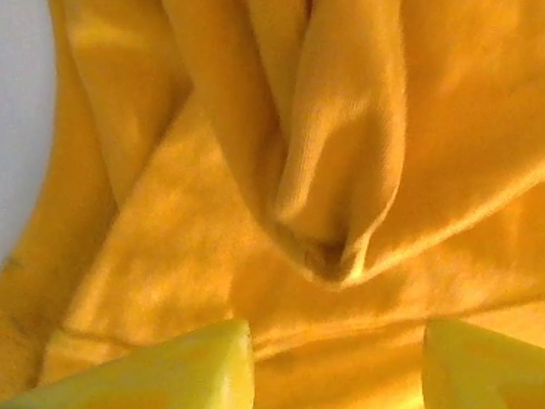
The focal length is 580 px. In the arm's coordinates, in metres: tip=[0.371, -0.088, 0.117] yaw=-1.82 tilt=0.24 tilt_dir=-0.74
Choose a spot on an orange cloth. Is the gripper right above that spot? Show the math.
Orange cloth: at (450, 67)
Spot straight below the gripper: (315, 239)
Offset right in the picture ≈ 0.040 m
Offset up in the picture ≈ 0.035 m
Picture right, in the arm's axes = (cos(yaw), sin(yaw)) = (cos(-1.82), sin(-1.82)) = (-0.247, -0.969)
Picture up, in the arm's axes = (-sin(yaw), cos(yaw)) = (0.969, -0.247)
Move = offset right · picture right + offset up · picture up = 0.040 · (-0.247, -0.969) + 0.035 · (0.969, -0.247) = (0.024, -0.047) m
Goal = tip + move = (0.371, -0.088) + (0.024, -0.047) = (0.395, -0.135) m
Length of the move = √(0.024² + (-0.047)²) = 0.053 m
Lined up (within 0.02 m)? 0.053 ≥ 0.02, so no
